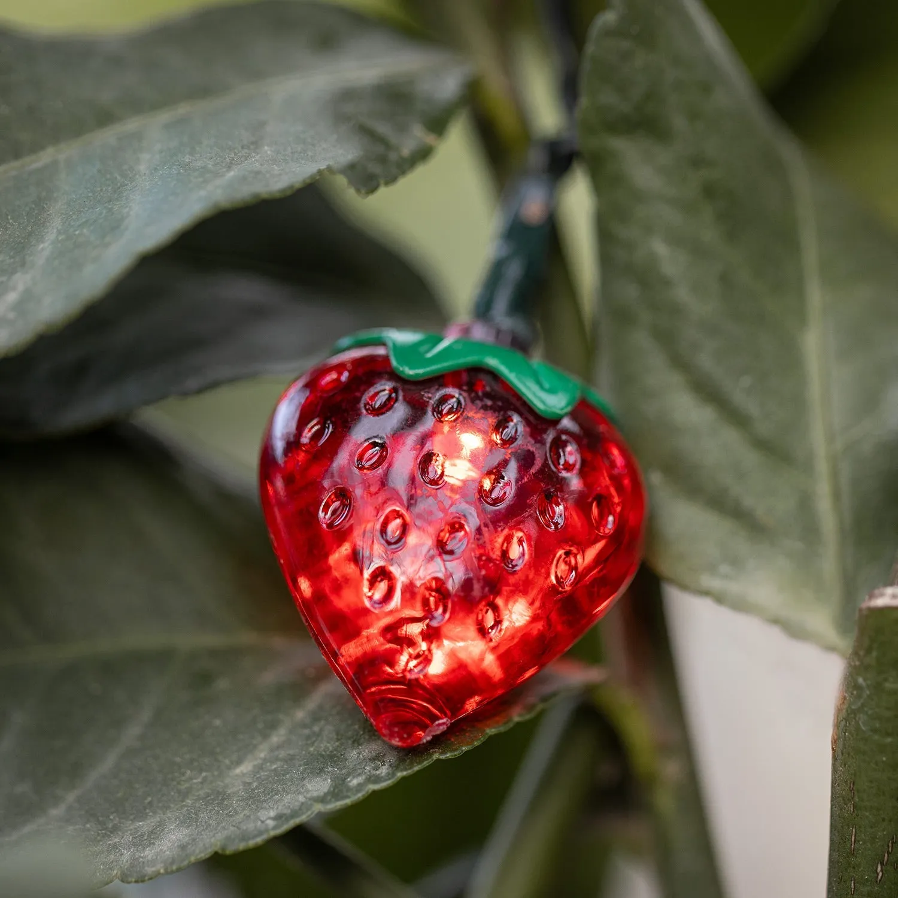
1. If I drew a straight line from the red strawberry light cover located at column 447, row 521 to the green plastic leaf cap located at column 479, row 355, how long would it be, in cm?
Best guess: 1.4 cm.
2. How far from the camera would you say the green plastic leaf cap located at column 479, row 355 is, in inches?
Estimated at 4.6 in.
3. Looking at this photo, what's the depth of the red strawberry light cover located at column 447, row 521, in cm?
Maybe 11.2 cm.
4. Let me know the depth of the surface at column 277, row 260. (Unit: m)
It's about 0.162 m away.
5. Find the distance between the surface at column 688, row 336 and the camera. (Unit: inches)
Roughly 5.2 in from the viewpoint.
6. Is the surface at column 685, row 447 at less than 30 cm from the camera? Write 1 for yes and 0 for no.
1
